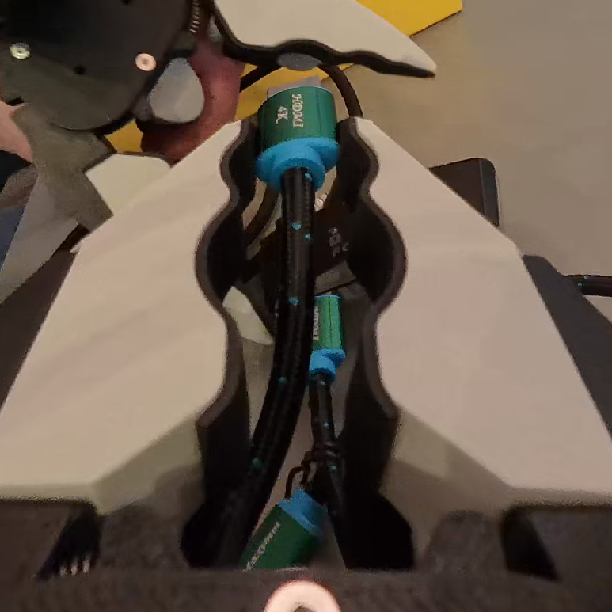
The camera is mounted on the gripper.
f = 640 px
Estimate how far from the lens pixel 430,287 is. Round it. Tell me briefly.
9 centimetres, roughly.
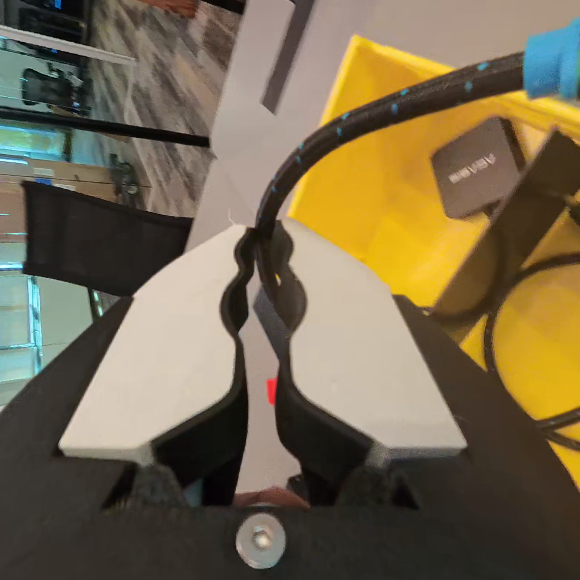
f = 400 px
Estimate how far from the lens pixel 151,170 is. Round it. Tell me briefly.
337 centimetres, roughly.
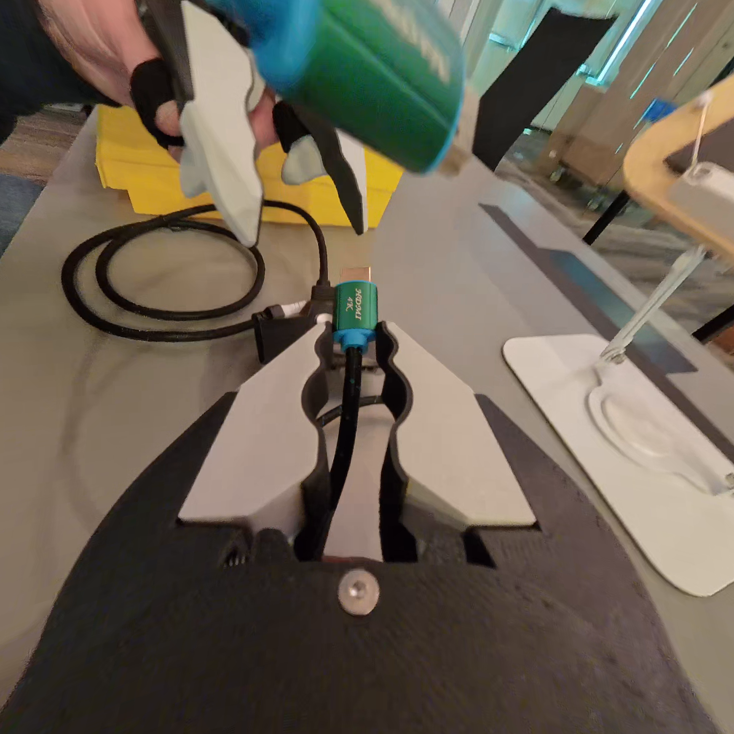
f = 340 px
Estimate how far from the lens pixel 472,45 is. Round it. Tell me briefly.
403 centimetres, roughly.
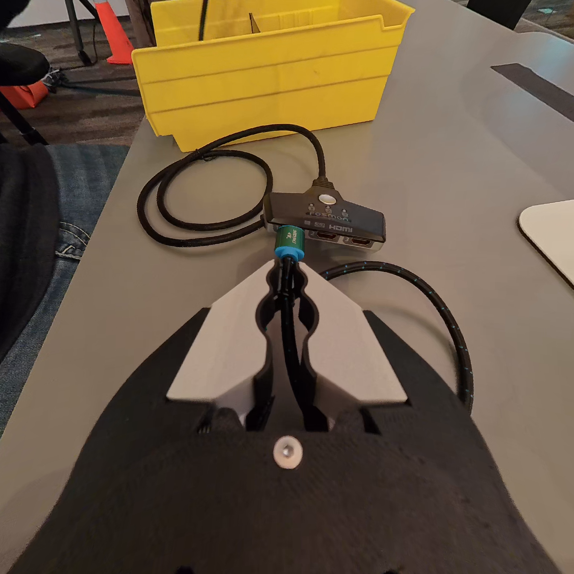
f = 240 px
Estimate how far from the lens the green plug at 288,237 is. Round it. Tell me briefly.
16 centimetres, roughly.
